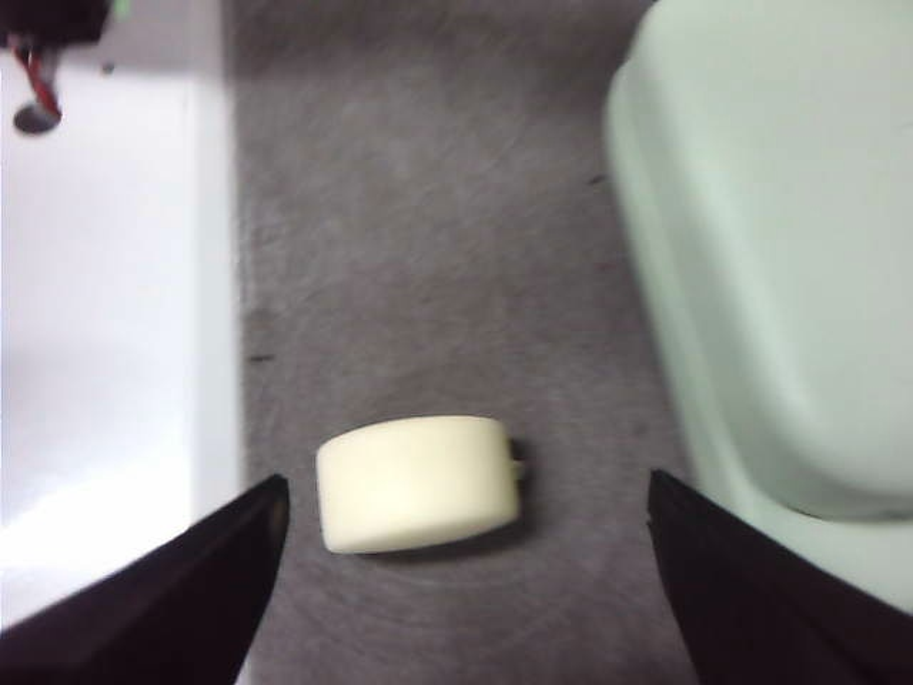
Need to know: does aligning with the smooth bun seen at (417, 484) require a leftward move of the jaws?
Yes
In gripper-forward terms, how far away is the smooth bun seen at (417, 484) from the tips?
2.3in
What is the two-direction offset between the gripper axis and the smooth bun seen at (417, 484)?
0.6in to the left / 1.4in down
